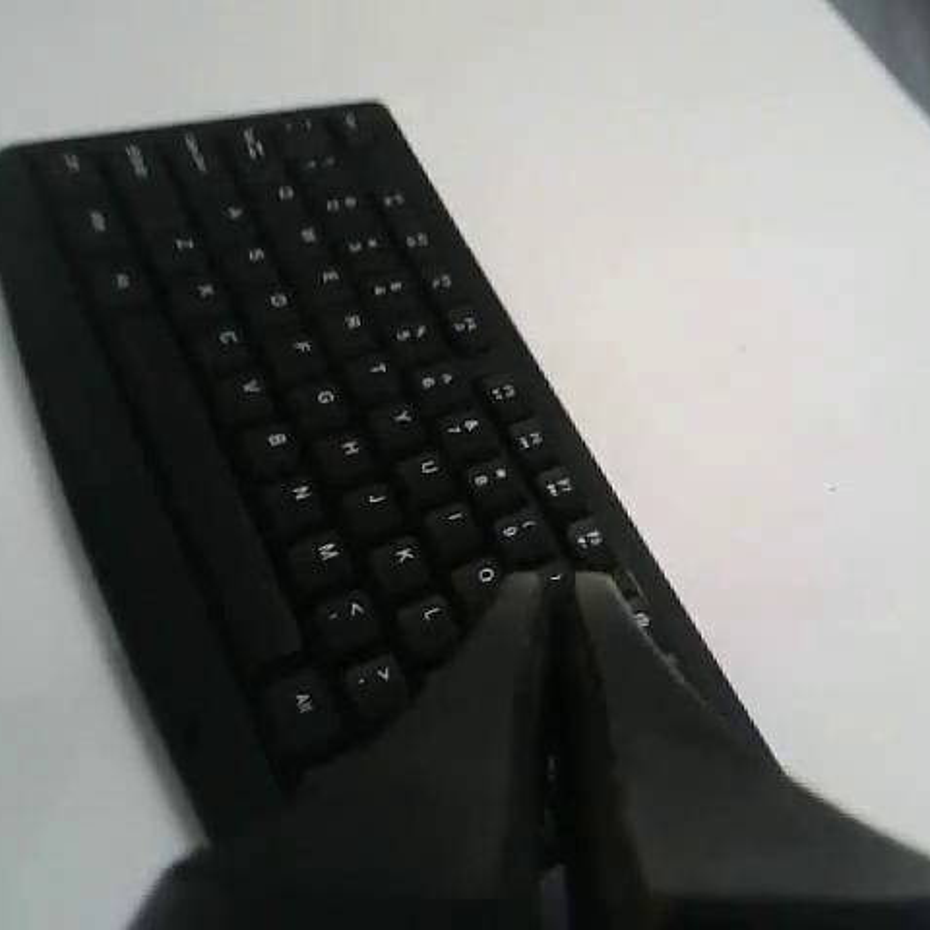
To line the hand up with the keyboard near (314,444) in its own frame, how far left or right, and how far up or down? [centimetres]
Move the gripper 6.7 cm left and 3.0 cm down.
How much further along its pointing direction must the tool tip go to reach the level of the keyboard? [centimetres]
16.2 cm forward.
